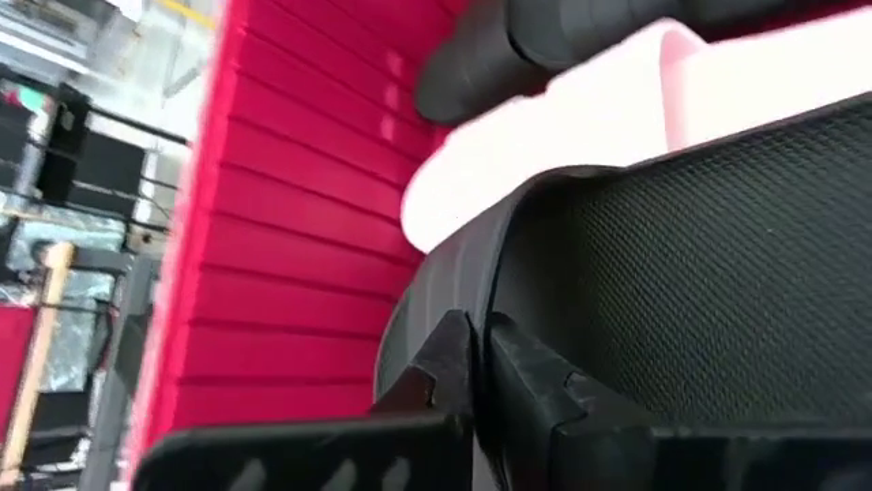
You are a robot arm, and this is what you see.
Measured against the claw, the pink slide lies right.
Looking down the gripper's axis, the fingertips are behind the pink slide by 11.9 centimeters.
In the end effector frame, the vertical misalignment between the approach axis and the pink slide is 5.6 centimeters up.
